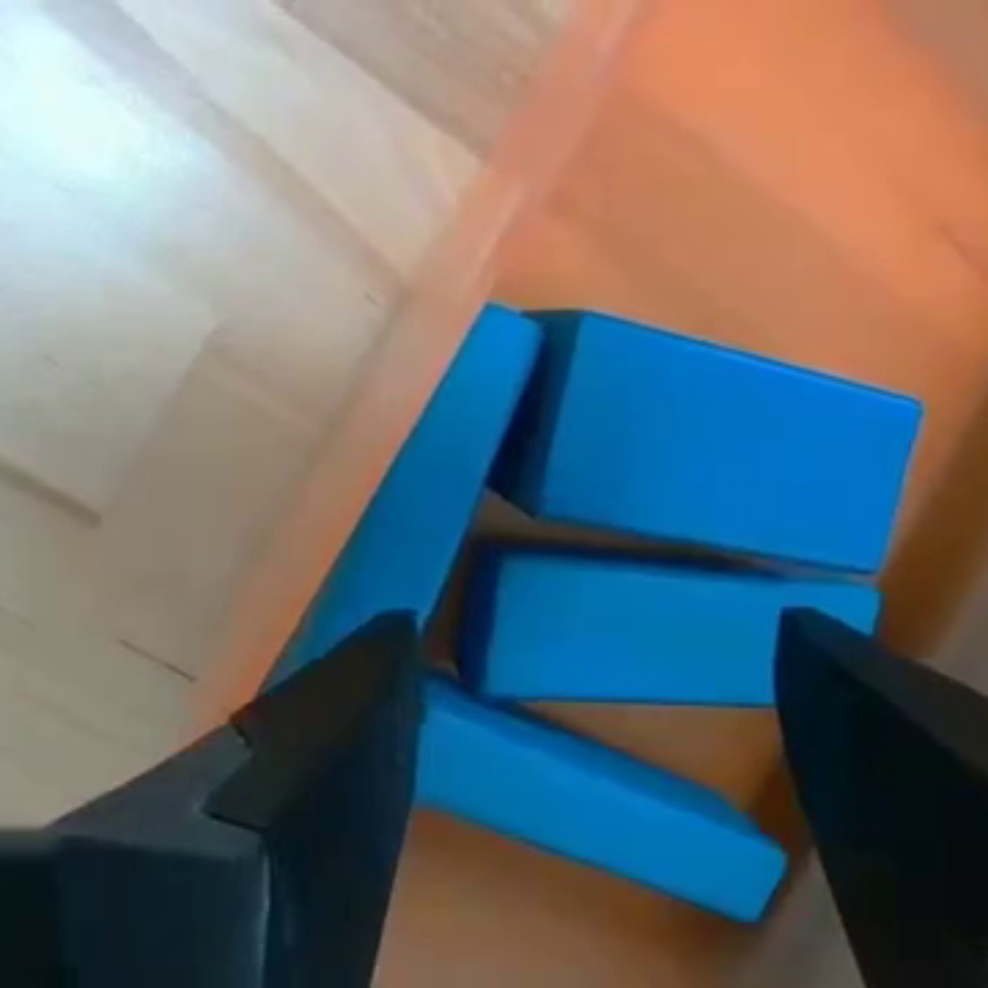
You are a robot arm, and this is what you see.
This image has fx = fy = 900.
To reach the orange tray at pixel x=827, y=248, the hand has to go right.
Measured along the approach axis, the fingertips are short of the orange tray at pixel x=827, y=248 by 0.077 meters.
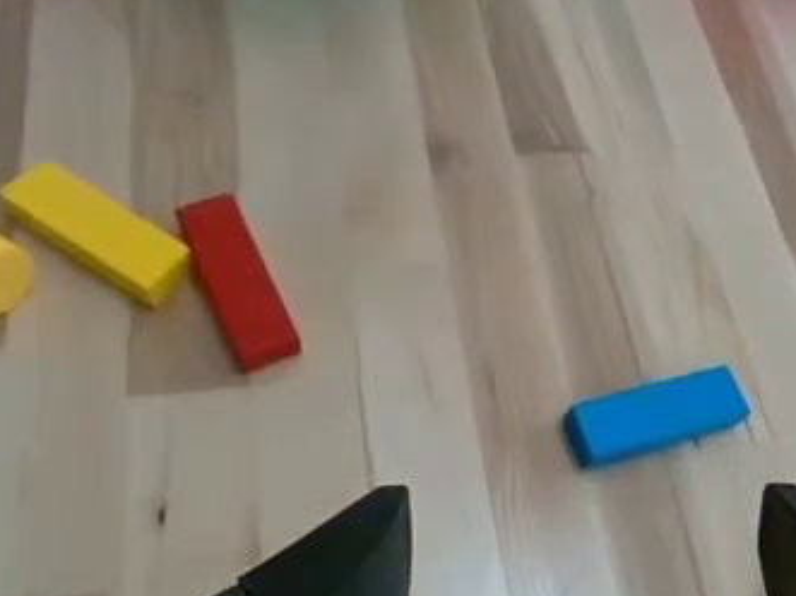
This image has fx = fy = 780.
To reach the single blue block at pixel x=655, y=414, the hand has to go right.
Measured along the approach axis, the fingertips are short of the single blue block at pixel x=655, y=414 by 0.201 meters.
